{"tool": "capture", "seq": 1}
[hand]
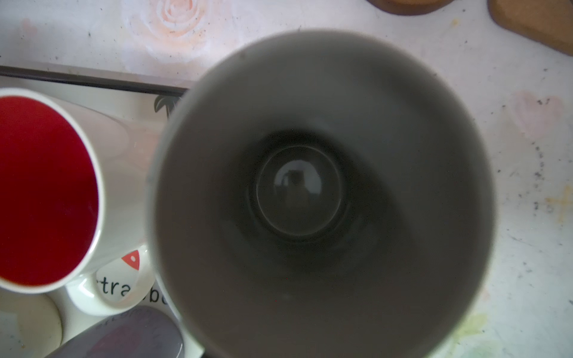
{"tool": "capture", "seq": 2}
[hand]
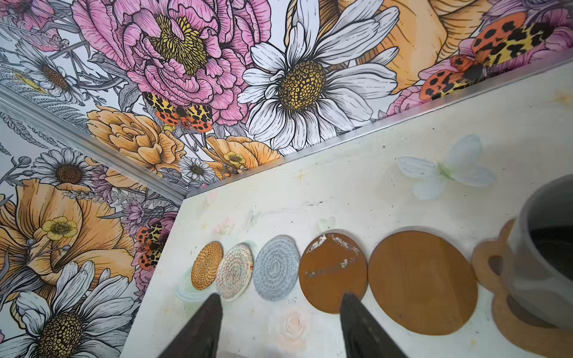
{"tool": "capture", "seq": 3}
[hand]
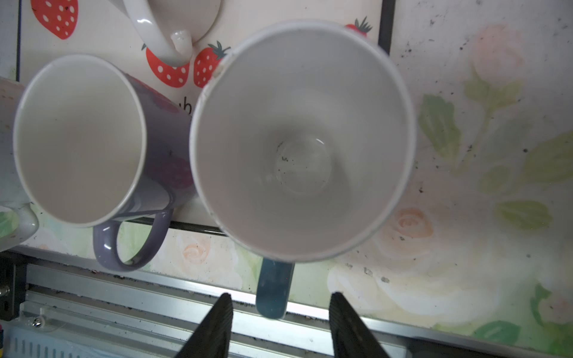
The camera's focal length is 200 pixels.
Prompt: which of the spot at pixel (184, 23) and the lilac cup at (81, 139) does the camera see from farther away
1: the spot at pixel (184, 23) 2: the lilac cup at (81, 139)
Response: 1: the spot at pixel (184, 23)

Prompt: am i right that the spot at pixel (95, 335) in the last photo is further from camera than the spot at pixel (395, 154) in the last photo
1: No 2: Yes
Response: 2: Yes

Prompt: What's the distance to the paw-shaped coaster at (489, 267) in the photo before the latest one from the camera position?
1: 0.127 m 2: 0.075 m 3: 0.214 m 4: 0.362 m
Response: 3: 0.214 m

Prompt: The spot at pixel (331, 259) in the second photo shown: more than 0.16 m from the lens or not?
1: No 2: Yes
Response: 2: Yes

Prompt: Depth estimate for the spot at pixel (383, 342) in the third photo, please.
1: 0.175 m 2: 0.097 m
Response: 1: 0.175 m

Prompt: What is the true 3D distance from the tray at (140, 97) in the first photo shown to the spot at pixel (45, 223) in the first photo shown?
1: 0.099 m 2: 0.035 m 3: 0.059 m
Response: 1: 0.099 m

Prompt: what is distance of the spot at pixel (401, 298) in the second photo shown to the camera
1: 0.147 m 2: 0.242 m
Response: 2: 0.242 m

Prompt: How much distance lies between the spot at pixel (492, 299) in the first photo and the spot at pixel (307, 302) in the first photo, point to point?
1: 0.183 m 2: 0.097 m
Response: 1: 0.183 m

